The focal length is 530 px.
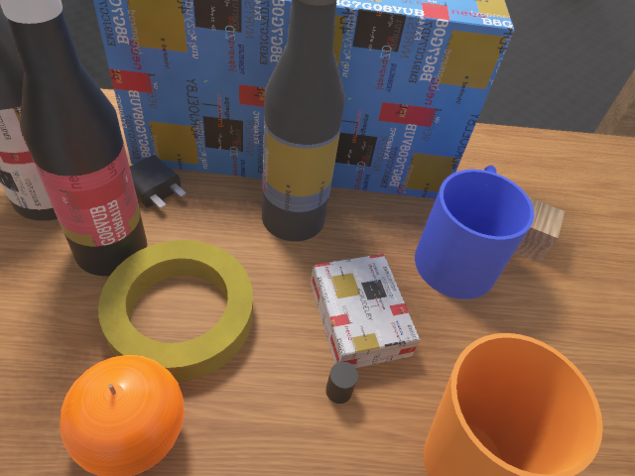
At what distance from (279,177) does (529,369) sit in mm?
229

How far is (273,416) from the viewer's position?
0.380 m

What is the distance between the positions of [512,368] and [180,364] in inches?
8.74

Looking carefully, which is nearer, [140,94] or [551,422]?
[551,422]

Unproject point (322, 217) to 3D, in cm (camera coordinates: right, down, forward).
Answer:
(0.5, -1.8, 48.0)

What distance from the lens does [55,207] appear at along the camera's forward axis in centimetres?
38.7

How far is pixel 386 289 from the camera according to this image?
1.395ft

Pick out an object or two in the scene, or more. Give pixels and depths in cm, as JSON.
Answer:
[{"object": "charger", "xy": [155, 181], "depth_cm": 48.3}, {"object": "cap", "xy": [341, 382], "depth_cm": 37.2}, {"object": "box", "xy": [363, 311], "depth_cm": 41.0}]

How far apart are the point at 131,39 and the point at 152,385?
0.268 metres

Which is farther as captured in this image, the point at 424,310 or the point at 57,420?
the point at 424,310

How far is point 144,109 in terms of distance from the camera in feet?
1.548

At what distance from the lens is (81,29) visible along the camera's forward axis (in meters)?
2.101

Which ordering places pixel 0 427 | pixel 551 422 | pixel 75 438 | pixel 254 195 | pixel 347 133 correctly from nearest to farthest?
pixel 75 438, pixel 551 422, pixel 0 427, pixel 347 133, pixel 254 195

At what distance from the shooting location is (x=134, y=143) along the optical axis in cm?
50.3

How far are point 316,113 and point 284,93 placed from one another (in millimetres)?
26

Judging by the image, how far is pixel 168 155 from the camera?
51.2cm

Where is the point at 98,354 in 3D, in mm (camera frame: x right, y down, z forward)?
(-163, 87, 397)

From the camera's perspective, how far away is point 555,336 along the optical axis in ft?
1.465
